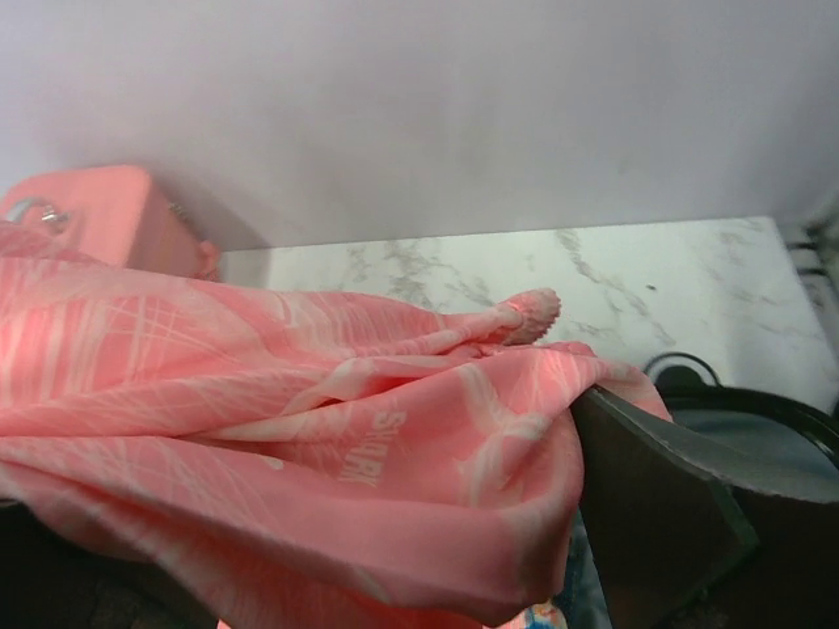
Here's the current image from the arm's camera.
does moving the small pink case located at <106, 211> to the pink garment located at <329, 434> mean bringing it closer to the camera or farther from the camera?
closer
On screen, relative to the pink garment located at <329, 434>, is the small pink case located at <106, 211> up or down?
up
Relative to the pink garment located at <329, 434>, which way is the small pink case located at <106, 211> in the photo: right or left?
left
